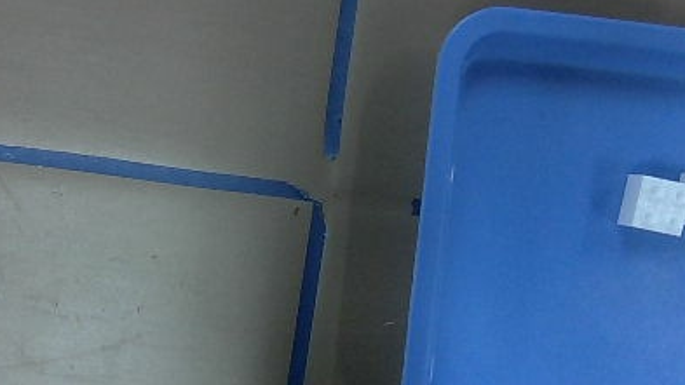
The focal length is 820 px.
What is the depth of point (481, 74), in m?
0.476
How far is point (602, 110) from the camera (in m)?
0.482
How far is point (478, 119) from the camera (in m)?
0.479
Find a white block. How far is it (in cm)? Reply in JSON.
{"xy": [656, 202], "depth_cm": 47.6}
